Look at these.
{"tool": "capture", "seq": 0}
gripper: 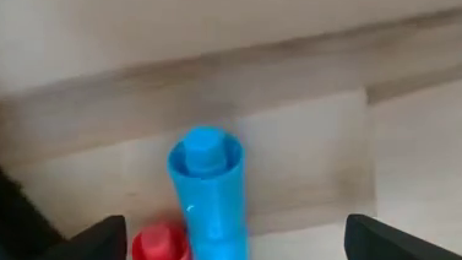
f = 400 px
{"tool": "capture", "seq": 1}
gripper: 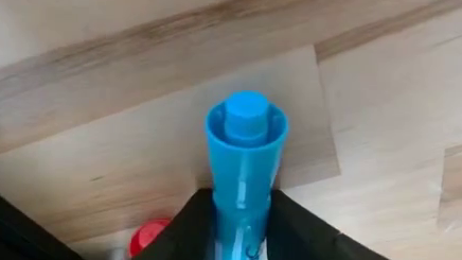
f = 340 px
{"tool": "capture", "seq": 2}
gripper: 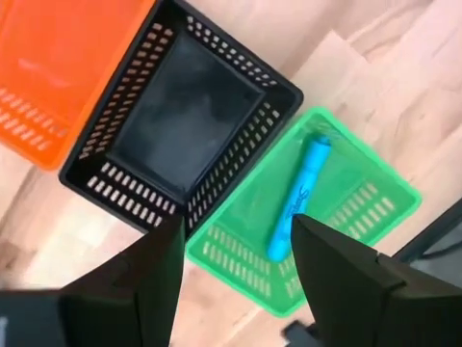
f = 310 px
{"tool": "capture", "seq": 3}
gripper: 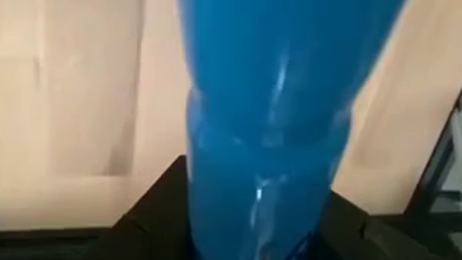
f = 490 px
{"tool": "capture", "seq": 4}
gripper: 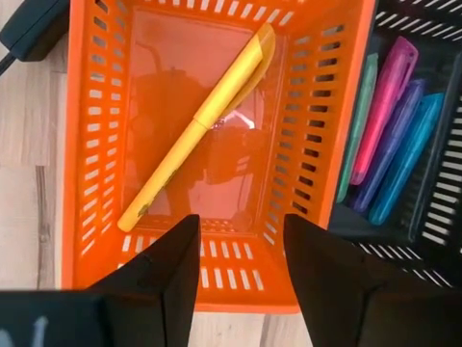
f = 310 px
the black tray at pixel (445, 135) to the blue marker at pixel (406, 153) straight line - 3.2 cm.
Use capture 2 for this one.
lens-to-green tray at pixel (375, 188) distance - 26.7 cm.
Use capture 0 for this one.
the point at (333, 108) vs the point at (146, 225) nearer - The point at (333, 108).
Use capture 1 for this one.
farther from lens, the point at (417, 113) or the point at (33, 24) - The point at (417, 113).
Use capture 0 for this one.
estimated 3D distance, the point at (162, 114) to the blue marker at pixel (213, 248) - 3.8 cm.
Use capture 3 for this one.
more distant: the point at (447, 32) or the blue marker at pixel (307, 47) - The point at (447, 32).
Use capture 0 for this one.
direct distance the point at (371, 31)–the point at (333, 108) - 1.9 cm.
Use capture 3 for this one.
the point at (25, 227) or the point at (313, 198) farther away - The point at (25, 227).
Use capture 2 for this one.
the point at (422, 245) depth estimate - 31.5 cm.
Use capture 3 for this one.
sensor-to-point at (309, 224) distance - 6.7 cm.
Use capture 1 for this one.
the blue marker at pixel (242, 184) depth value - 8.1 cm.
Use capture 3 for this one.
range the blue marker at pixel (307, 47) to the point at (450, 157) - 32.2 cm.
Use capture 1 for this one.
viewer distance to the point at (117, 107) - 8.3 cm.
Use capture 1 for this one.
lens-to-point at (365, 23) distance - 7.4 cm.
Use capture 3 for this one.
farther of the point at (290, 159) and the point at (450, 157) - The point at (450, 157).
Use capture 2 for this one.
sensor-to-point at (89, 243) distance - 30.9 cm.
